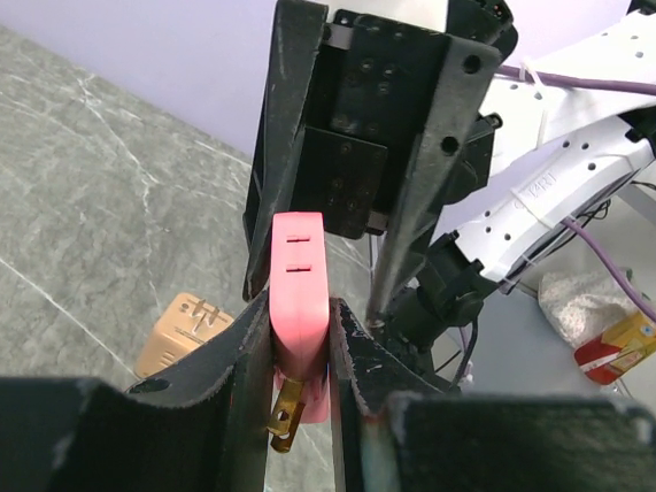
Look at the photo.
(1) 0.4 m — is the point at (x=286, y=54) closer than that to the camera? Return JSON.
Solution: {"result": true}
(2) Distance to the point at (x=194, y=251) exceeds distance to the point at (x=455, y=121) by how much, in m? No need to be exact. Return JSON.
Solution: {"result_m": 0.33}
(3) What's the range from the camera to the point at (x=92, y=296), in m? No need to be exact. Return JSON.
Solution: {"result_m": 0.40}
(4) Give me the depth of the point at (x=632, y=232). In m, please. No need to be exact. Return JSON.
Solution: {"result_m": 0.81}
(5) Could you figure out which of the point at (x=207, y=176) and the point at (x=180, y=233) is farther away? Return JSON.
Solution: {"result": "point at (x=207, y=176)"}
(6) how far between the point at (x=455, y=121) and the point at (x=286, y=54)
In m, please. No need to be exact. Return JSON.
Solution: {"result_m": 0.07}
